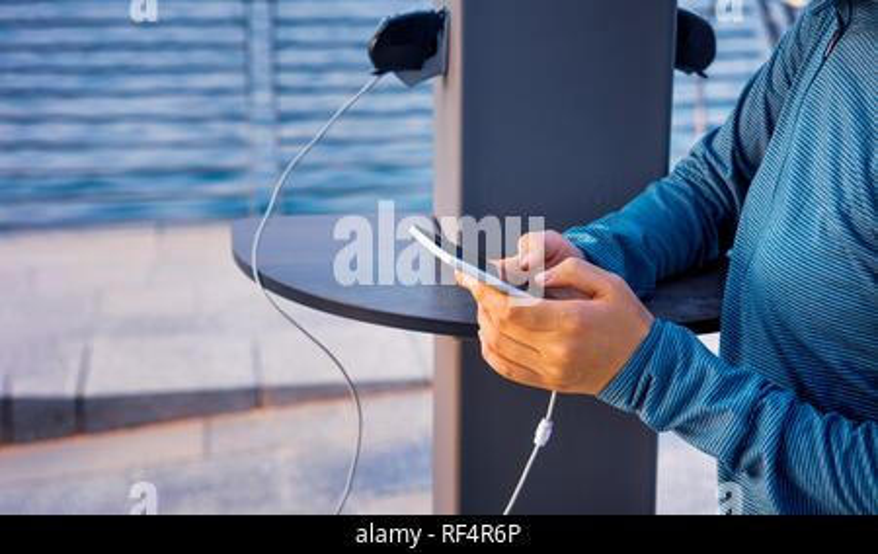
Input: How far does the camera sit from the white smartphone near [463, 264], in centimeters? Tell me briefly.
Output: From where the picture was taken, the white smartphone near [463, 264] is about 107.8 centimeters away.
